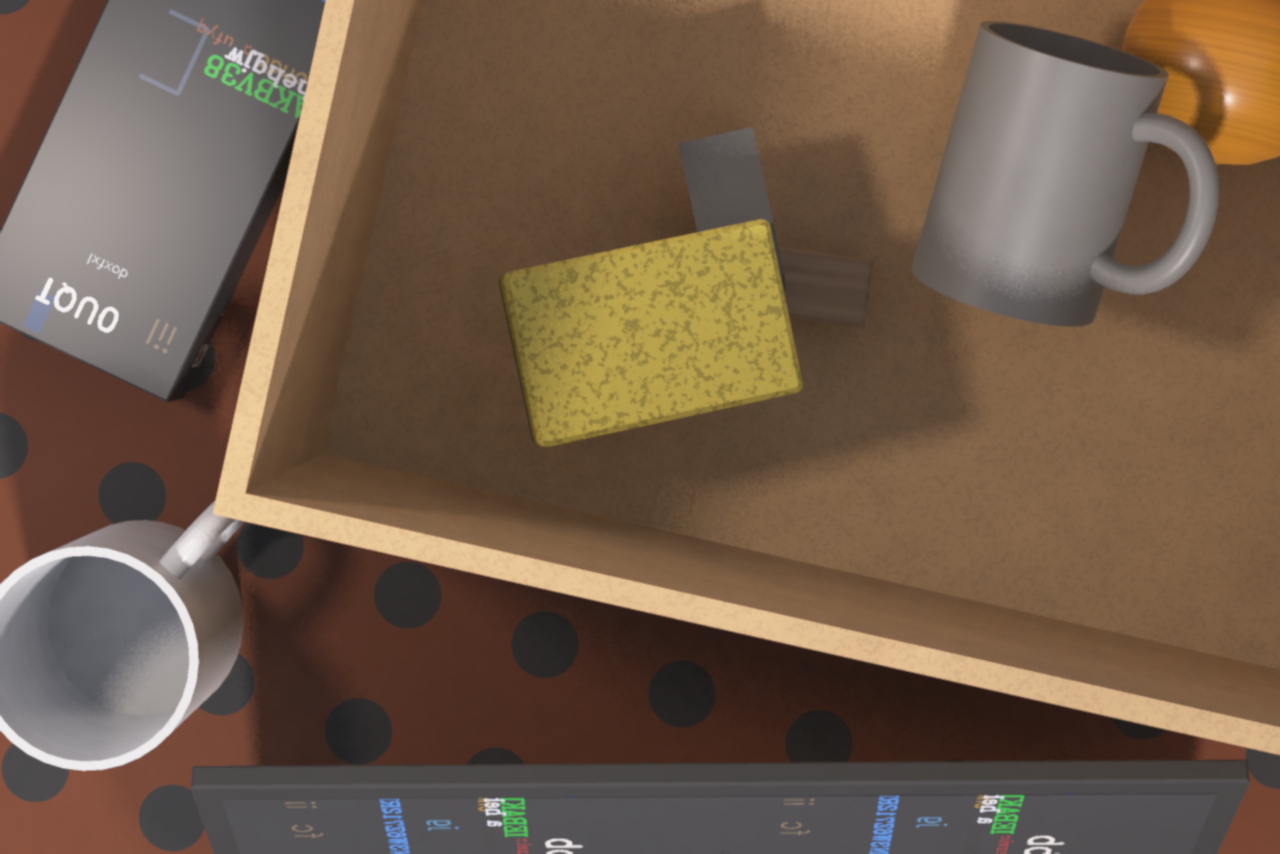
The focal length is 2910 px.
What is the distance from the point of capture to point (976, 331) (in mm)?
1096

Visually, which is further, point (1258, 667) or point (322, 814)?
point (1258, 667)

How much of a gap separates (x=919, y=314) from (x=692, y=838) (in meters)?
0.242

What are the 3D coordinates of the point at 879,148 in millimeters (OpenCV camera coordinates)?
(90, -105, 1093)

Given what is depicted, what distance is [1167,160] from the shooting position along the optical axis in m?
1.093

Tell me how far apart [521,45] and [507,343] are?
11.2 cm

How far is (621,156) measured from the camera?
109.3 cm

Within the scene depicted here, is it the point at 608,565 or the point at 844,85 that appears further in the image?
the point at 844,85

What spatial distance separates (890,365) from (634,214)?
11.2 centimetres

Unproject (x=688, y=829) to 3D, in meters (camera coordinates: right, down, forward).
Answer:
(0.016, 0.132, 0.952)

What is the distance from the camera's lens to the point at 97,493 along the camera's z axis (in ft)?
3.616

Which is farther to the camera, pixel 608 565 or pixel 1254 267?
pixel 1254 267

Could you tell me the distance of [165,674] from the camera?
1.101 m

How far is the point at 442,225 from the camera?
3.591 feet

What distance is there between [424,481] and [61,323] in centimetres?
14.4

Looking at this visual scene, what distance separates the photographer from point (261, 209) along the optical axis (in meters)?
1.067

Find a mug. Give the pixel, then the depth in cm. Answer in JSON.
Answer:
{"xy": [1054, 178], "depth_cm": 99.5}

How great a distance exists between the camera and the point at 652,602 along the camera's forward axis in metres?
0.883
